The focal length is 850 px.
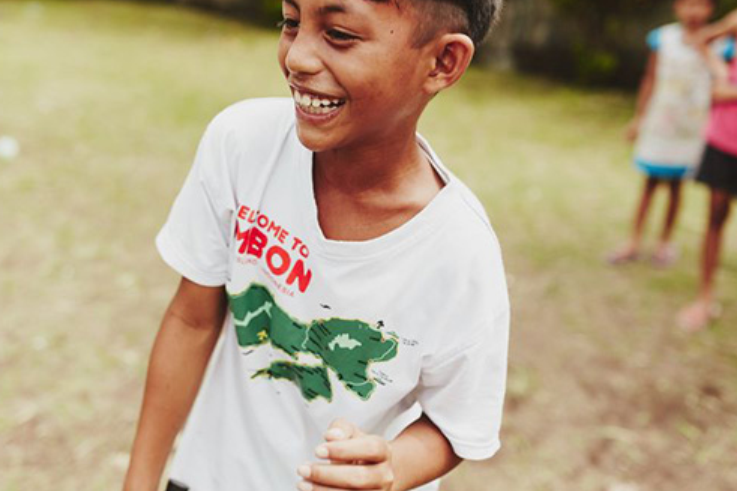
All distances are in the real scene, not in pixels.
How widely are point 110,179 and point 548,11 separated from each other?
24.6ft

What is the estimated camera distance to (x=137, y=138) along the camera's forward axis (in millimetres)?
6960

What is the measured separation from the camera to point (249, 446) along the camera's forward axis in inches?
61.8

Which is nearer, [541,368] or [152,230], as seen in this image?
[541,368]

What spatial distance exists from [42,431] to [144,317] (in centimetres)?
99

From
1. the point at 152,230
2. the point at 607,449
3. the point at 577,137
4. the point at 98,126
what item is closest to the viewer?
the point at 607,449

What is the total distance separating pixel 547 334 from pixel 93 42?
28.6 feet

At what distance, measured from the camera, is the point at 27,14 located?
13.0 m

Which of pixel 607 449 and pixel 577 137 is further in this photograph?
pixel 577 137

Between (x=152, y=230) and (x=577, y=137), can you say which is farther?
(x=577, y=137)

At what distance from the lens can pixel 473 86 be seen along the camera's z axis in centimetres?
1050

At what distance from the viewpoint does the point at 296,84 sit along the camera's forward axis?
1.30 meters

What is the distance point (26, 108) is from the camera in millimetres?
7406

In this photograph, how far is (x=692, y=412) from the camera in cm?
378

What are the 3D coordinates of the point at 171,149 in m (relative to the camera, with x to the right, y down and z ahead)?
(-1.58, -0.77, 6.75)

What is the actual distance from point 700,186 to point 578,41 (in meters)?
4.63

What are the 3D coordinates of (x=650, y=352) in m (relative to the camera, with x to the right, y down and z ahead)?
(1.41, 0.53, 4.27)

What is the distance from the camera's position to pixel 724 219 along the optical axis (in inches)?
173

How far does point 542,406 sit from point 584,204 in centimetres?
312

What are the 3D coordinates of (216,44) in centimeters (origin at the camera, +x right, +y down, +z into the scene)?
(-215, -285, 1189)

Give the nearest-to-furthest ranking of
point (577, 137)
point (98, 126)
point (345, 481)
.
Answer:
point (345, 481)
point (98, 126)
point (577, 137)

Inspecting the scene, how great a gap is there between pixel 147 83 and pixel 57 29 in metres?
3.68

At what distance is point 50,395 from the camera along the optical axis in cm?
338
